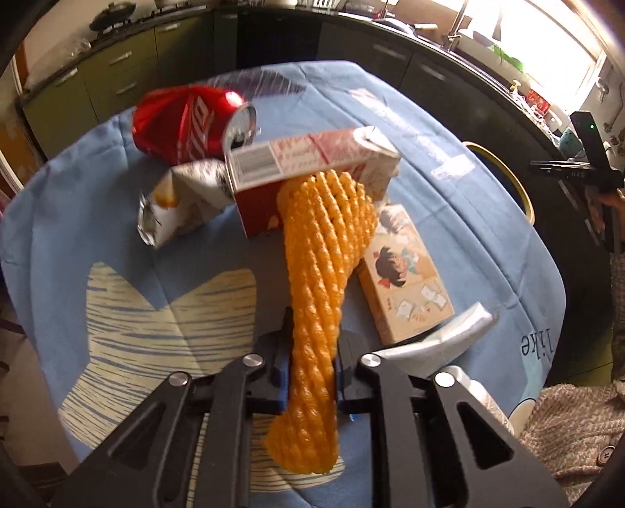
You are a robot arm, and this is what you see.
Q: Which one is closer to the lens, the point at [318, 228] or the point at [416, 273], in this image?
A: point at [318, 228]
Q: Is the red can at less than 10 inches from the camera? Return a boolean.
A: true
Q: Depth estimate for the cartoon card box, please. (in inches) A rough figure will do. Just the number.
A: 6
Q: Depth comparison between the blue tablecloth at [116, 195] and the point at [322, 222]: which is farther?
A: blue tablecloth at [116, 195]
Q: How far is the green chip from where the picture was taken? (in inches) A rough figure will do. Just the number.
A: no green chip in this image
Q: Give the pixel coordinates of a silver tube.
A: [441, 340]
